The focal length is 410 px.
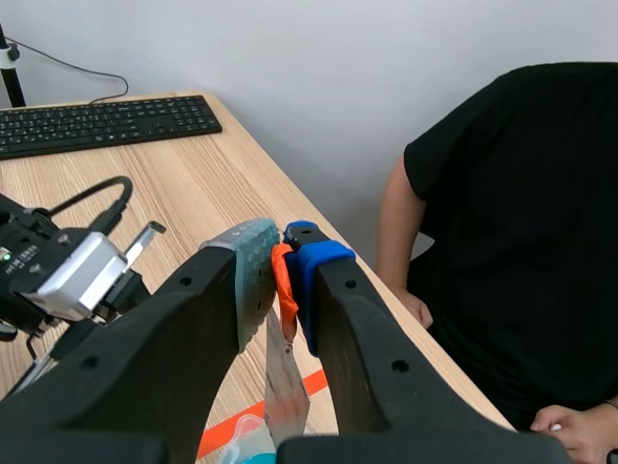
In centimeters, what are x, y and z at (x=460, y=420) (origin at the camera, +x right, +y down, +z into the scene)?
(2.1, 2.6, 5.6)

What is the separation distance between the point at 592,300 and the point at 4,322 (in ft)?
2.188

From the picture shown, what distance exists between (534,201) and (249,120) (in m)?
0.594

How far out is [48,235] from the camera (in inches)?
11.86

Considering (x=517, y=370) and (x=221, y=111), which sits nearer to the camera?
(x=517, y=370)

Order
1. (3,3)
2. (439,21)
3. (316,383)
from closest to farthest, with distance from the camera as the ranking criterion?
(316,383)
(439,21)
(3,3)

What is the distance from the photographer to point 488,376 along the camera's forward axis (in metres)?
0.653

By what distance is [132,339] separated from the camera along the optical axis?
0.223 feet

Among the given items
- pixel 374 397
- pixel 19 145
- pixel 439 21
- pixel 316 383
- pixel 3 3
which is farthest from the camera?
pixel 3 3

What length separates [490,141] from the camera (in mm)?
616

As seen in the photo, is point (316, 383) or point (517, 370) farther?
point (517, 370)

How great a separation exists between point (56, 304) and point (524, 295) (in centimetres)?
60.4

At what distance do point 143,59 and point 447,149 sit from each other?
25.01 inches

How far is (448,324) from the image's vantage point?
27.49 inches

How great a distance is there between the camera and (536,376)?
2.024 feet

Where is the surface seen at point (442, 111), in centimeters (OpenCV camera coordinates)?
(27.4, -24.7, 83.1)

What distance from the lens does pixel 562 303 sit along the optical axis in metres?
0.583

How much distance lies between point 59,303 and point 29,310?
7.6cm

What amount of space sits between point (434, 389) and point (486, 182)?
2.060 feet

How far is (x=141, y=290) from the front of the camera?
29.7cm

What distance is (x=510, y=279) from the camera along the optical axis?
0.619 m

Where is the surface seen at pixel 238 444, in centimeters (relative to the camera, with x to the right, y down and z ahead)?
(-5.6, 17.1, 33.1)

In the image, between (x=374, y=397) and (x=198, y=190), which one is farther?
(x=198, y=190)
